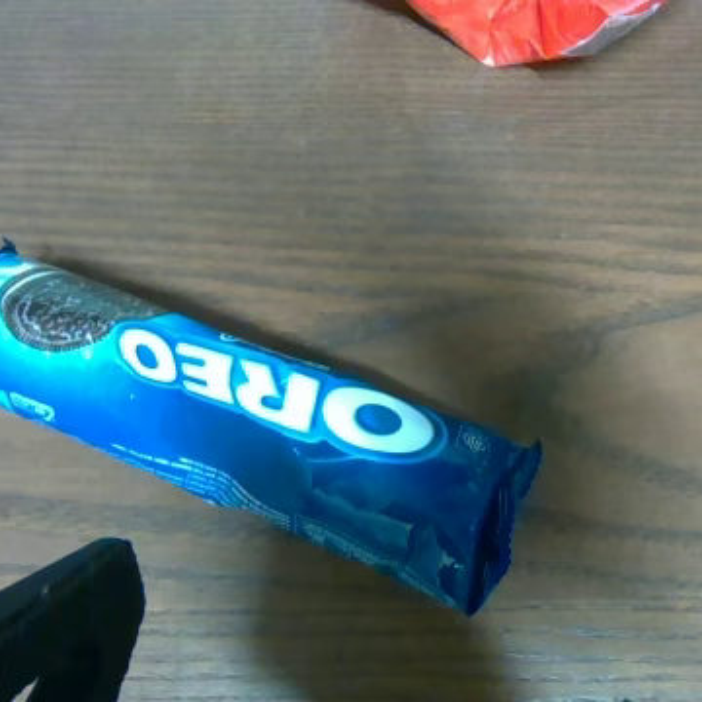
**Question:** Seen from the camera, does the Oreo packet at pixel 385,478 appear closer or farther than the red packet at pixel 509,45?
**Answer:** Closer

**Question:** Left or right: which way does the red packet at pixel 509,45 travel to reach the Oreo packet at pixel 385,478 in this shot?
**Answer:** Left

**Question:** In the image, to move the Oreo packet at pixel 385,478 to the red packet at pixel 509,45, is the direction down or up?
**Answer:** Up

